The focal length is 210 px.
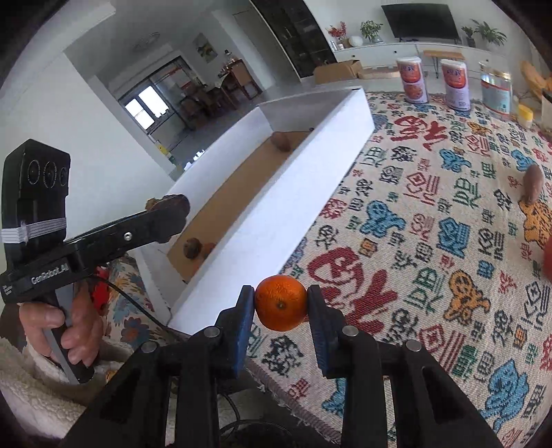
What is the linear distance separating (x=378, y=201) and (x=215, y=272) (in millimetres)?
230

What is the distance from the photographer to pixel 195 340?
69 mm

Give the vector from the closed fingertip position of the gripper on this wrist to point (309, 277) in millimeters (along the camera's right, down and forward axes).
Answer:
(36, 14, 130)

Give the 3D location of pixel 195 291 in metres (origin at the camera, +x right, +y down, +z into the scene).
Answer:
(-0.085, 0.055, 0.200)

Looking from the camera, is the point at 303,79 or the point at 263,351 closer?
the point at 263,351

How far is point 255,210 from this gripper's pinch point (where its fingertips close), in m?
0.119

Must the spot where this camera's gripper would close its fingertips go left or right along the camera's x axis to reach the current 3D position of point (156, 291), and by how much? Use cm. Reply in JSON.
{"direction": "left", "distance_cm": 14.9}

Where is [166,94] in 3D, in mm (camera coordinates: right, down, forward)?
(-2780, -3531, 3824)

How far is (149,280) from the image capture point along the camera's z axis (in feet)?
0.789

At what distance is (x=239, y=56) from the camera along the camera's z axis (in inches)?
118.22

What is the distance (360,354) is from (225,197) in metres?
0.449

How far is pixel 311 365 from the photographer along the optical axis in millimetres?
193

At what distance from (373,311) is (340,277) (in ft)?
0.189

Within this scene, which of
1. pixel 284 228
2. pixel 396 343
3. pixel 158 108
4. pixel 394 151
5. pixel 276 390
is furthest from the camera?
pixel 158 108

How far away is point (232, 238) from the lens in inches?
8.46

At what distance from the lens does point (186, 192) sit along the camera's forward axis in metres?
0.451

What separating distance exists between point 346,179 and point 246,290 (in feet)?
0.913

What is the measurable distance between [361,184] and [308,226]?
4.25 inches

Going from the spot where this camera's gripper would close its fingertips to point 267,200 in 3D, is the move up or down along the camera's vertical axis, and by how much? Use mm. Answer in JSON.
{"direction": "up", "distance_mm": 77}

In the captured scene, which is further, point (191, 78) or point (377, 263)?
point (191, 78)

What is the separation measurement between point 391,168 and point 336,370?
322mm

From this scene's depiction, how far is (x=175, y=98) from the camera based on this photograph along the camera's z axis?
13.147 feet

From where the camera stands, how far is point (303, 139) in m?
0.462

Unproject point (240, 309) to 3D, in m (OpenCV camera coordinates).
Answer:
(-0.018, 0.033, 0.093)

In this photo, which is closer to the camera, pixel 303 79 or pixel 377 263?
pixel 377 263

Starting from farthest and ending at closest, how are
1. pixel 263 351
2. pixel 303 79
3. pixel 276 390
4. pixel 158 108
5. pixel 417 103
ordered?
pixel 158 108 > pixel 303 79 > pixel 417 103 > pixel 263 351 > pixel 276 390

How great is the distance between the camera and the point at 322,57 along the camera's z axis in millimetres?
2212
